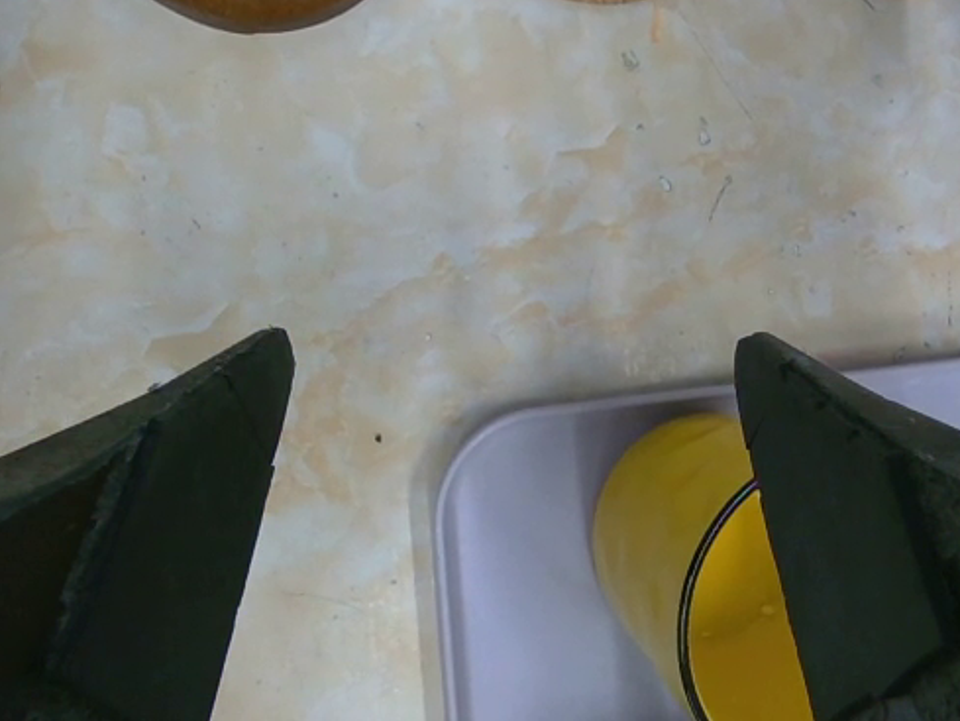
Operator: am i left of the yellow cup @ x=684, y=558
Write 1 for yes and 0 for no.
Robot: 1
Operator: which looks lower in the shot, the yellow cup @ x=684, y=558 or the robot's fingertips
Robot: the yellow cup @ x=684, y=558
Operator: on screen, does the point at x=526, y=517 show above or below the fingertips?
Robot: below
